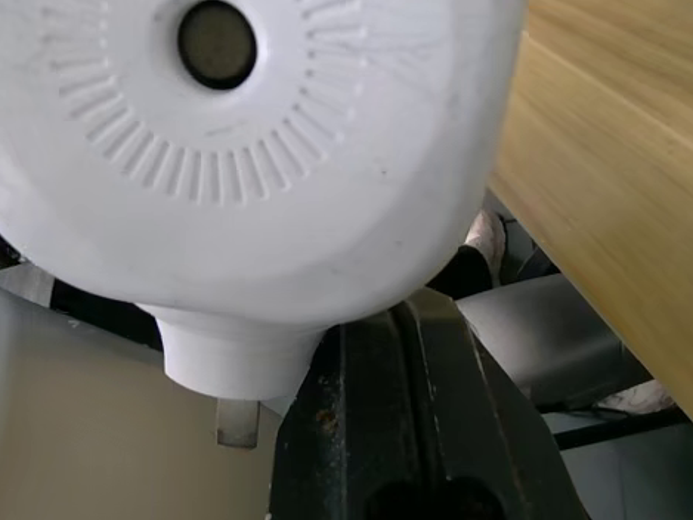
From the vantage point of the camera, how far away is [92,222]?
0.057 meters

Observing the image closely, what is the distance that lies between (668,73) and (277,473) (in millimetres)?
361

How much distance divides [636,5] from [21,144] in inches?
15.81

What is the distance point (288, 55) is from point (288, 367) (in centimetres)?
3.6

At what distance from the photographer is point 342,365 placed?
0.068 m

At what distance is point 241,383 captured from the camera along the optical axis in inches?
2.80

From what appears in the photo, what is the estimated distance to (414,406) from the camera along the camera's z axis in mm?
65

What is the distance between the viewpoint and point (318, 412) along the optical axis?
66 millimetres

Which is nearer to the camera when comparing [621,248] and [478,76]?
[478,76]

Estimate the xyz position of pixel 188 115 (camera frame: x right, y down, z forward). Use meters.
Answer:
(-0.016, -0.014, 0.057)

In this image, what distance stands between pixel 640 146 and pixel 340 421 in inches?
13.58

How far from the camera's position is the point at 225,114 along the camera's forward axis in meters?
0.057

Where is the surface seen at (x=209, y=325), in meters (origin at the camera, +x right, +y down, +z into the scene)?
(-0.016, 0.008, 0.065)

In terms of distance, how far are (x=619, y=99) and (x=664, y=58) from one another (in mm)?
36

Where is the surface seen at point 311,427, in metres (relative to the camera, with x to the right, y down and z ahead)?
(-0.004, 0.019, 0.064)

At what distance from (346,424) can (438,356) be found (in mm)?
15

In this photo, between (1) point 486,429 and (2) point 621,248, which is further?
(2) point 621,248

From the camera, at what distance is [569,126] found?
0.401 metres

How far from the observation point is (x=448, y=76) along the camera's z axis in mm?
54

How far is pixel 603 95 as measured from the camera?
377 millimetres

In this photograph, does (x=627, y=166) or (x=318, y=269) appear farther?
(x=627, y=166)
